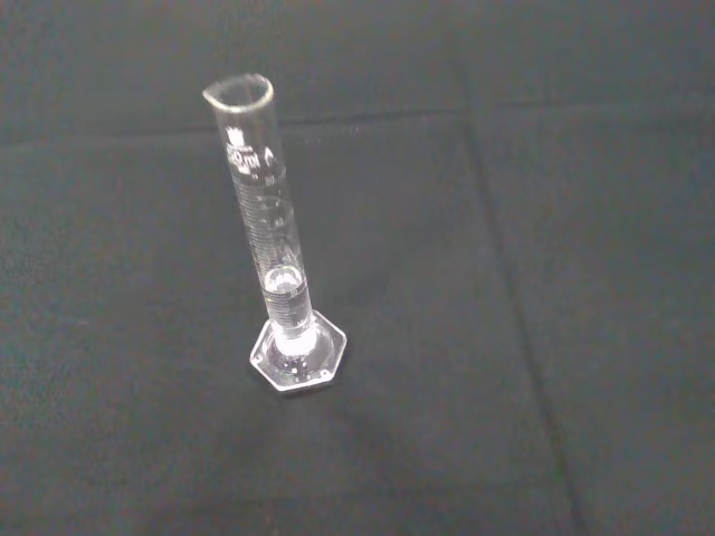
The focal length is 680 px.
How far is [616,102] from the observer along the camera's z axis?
0.602 m

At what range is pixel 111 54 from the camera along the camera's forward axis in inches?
27.65

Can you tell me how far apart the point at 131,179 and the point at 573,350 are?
0.373 m

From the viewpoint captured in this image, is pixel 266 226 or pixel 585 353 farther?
pixel 585 353

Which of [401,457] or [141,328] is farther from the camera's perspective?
[141,328]

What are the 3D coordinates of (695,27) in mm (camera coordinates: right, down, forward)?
(329, -239, 677)

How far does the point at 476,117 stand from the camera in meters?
0.599

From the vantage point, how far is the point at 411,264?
0.487 metres

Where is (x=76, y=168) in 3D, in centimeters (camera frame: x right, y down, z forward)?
(-24.0, -8.6, 58.2)

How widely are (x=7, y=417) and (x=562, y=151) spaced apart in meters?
0.447

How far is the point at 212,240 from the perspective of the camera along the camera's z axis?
51.4 centimetres

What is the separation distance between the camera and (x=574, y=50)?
0.661m

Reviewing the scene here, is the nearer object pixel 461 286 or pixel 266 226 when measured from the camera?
pixel 266 226

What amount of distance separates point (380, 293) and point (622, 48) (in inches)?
14.95

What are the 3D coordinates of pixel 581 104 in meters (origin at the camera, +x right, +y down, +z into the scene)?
(0.194, -0.145, 0.602)

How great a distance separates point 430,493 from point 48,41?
2.054 feet

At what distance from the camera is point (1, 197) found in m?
0.562

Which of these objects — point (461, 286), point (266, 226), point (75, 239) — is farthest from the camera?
point (75, 239)

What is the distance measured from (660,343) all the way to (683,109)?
258 mm

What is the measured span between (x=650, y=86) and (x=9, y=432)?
574 millimetres

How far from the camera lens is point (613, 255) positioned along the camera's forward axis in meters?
0.483

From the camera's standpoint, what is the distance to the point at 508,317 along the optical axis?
450 millimetres

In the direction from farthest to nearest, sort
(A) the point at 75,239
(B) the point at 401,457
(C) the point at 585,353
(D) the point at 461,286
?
(A) the point at 75,239 → (D) the point at 461,286 → (C) the point at 585,353 → (B) the point at 401,457
